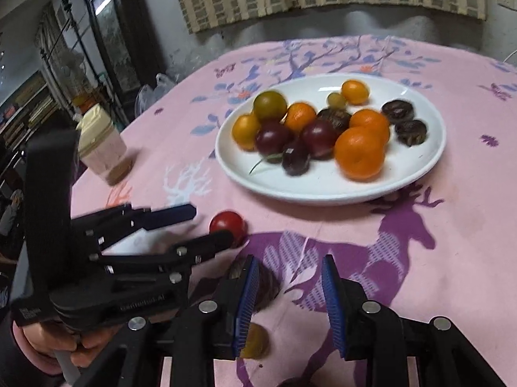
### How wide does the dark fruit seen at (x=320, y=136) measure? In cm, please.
My estimate is 3cm.

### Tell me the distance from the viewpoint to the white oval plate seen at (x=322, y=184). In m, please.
0.22m from the camera.

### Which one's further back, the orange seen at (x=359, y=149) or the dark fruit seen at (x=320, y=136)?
Probably the dark fruit.

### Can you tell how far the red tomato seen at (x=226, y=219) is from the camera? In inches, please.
Maybe 8in.

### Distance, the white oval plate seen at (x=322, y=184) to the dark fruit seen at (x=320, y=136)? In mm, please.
Looks like 45mm.

